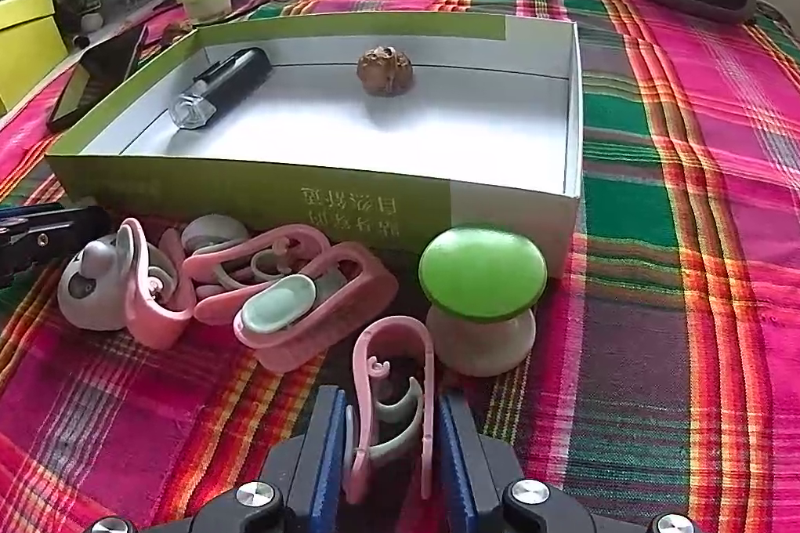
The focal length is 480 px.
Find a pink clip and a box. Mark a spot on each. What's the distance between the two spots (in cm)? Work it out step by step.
Pink clip: pixel (369, 294), depth: about 14.2 cm
Box: pixel (482, 142), depth: about 20.5 cm
Difference across the image: about 8.1 cm
Depth difference = 20.5 - 14.2 = 6.3 cm
Straight-line distance = sqrt(difference across the image^2 + depth difference^2) = sqrt(8.1^2 + 6.3^2) = 10.3 cm
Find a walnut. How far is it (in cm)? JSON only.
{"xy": [386, 74], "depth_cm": 22.4}
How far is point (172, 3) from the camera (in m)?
0.505
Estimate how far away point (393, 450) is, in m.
0.111
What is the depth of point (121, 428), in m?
0.137
